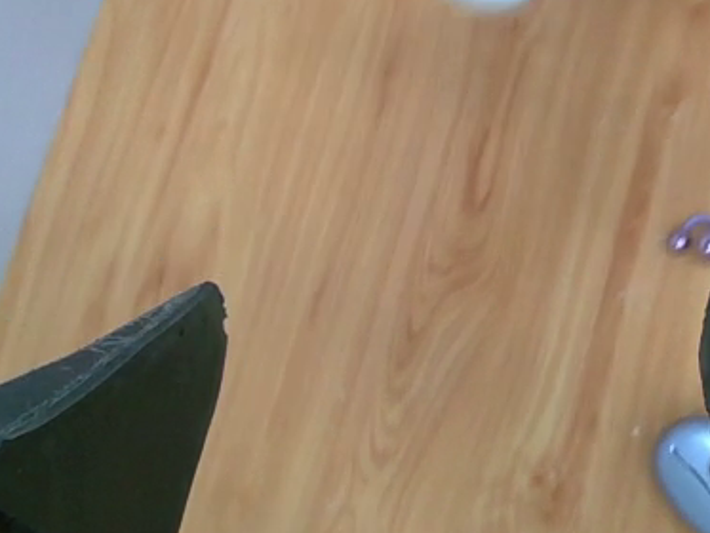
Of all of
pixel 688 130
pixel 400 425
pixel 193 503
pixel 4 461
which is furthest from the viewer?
pixel 193 503

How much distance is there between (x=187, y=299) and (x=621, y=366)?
0.342 meters

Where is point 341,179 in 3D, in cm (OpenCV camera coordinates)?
(-0.7, -5.6, 52.9)

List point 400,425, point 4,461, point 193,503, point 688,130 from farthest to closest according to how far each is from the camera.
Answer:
point 193,503 > point 400,425 > point 688,130 > point 4,461

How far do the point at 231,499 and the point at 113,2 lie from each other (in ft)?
1.247

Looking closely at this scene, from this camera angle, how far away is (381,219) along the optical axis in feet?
1.675

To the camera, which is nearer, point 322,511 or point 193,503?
point 322,511

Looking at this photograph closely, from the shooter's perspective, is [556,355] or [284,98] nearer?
[556,355]

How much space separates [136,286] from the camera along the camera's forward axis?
1.934 feet

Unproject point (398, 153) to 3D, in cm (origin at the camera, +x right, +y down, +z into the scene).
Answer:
(2.8, -7.1, 51.3)

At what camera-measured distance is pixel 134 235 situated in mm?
597

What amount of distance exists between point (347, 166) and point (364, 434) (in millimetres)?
166

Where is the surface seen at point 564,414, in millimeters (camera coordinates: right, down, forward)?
(114, 80, 442)

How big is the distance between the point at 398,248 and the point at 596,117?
0.142 metres

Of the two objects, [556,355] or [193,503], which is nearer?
[556,355]

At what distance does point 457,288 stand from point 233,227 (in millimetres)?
166

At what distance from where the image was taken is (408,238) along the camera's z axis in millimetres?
501

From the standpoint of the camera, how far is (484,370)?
18.36 inches

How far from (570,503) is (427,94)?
10.05 inches

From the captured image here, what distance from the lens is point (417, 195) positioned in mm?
502

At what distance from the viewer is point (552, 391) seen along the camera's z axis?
17.58 inches

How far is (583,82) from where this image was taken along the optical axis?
18.28 inches

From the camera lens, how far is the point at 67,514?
0.098 metres
